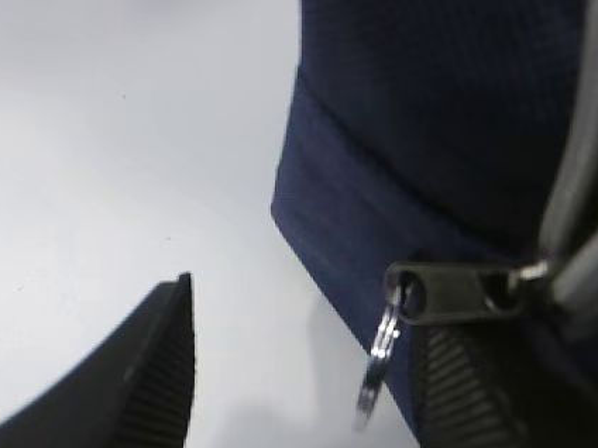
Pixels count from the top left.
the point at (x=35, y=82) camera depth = 0.219 metres
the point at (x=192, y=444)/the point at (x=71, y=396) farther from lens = The point at (x=192, y=444)
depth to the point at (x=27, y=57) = 0.222 metres
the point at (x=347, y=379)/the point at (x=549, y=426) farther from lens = The point at (x=347, y=379)
